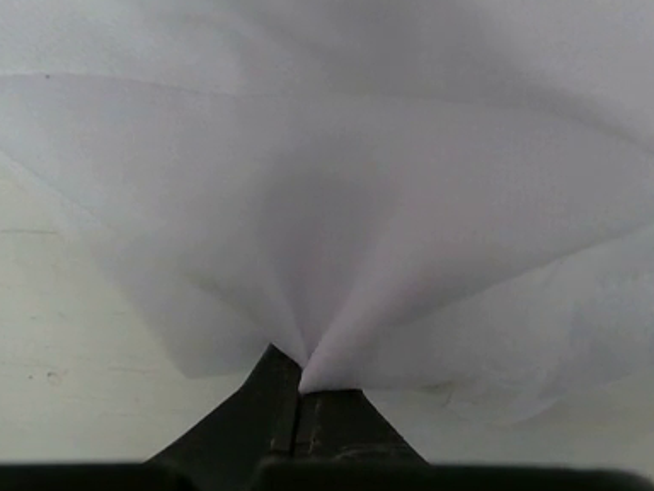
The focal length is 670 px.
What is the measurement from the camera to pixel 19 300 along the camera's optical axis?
16.9 cm

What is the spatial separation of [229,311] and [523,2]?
9.3 cm

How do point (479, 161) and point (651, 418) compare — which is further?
point (651, 418)

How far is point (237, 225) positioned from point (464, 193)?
0.162 ft

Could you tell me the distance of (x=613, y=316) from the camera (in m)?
0.148

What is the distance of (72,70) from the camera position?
0.453 feet

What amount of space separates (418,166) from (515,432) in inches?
3.10

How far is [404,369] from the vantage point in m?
0.159

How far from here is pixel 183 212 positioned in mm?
149

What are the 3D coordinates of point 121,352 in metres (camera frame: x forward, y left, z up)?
(0.174, 0.053, -0.028)

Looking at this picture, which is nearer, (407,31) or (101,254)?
(407,31)

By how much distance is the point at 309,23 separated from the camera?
0.127 metres

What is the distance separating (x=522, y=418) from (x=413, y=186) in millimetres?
70

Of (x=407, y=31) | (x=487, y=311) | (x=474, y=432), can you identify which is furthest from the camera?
(x=474, y=432)

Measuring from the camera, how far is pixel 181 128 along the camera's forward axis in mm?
141

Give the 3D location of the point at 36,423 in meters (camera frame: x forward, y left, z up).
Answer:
(0.190, 0.083, -0.051)

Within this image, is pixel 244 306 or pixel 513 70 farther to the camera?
pixel 244 306

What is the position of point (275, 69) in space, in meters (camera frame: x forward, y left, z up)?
(0.134, 0.010, 0.035)

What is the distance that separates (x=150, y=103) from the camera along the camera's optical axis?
0.460 feet

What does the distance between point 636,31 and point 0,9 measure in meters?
0.120

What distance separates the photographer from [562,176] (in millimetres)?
135

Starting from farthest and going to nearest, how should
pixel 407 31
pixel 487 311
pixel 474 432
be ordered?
pixel 474 432 → pixel 487 311 → pixel 407 31
